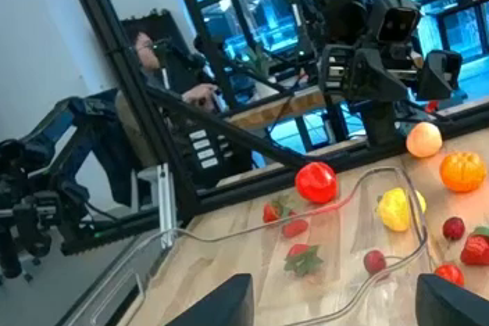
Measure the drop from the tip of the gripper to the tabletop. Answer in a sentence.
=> The fingertips are 17.6 cm off the tabletop.
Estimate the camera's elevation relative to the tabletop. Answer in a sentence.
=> The lens's height over the tabletop is 23.6 cm.
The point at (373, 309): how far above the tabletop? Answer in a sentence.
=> The point at (373, 309) is 0.0 cm above the tabletop.
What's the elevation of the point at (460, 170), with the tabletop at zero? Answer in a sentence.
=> The point at (460, 170) is 2.6 cm above the tabletop.
